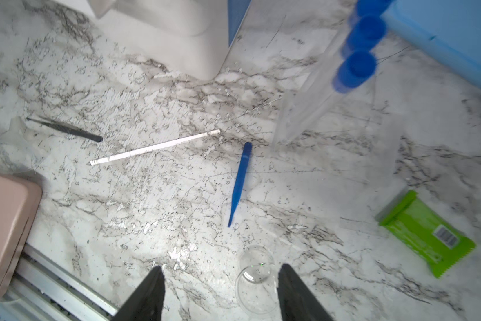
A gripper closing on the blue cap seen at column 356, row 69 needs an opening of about 14 millimeters.
